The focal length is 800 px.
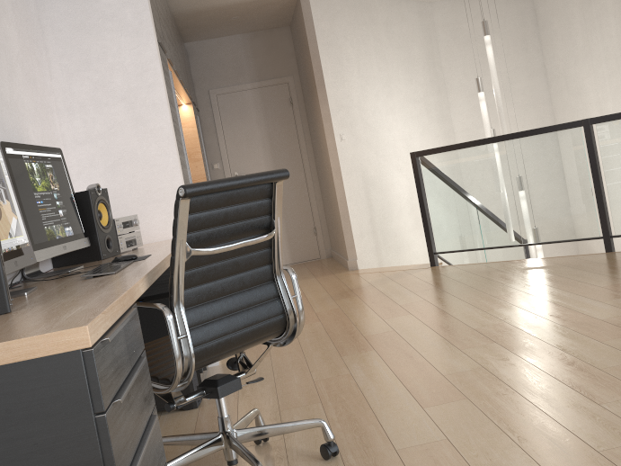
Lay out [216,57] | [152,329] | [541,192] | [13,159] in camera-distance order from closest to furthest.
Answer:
[13,159] → [152,329] → [541,192] → [216,57]

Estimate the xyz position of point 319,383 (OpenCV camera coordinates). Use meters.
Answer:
(0.04, 0.70, 3.74)

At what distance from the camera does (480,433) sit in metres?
2.70

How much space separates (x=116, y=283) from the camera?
7.56 ft

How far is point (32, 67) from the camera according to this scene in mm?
4029

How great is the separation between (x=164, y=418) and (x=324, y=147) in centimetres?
459

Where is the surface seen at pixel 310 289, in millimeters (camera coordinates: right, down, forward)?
(1, 483, 6921)

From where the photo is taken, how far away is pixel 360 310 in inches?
213

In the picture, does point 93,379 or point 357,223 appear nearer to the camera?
point 93,379

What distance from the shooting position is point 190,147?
7.80m

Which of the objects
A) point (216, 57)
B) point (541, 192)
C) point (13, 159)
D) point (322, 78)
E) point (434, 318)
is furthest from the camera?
point (216, 57)

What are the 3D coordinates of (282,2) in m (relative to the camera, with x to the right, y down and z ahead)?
(-0.28, -2.28, 7.78)

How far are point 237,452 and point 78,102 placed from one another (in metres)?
2.56

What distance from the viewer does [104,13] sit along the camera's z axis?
441cm

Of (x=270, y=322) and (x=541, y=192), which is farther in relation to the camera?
(x=541, y=192)

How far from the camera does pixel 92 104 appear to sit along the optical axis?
14.5 feet

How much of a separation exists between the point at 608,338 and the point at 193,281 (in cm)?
204

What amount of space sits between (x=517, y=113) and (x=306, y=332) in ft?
17.5

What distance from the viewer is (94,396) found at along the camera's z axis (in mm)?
1540

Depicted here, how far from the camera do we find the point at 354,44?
7929 mm

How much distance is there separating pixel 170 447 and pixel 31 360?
180 centimetres

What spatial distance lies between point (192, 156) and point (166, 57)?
261 cm
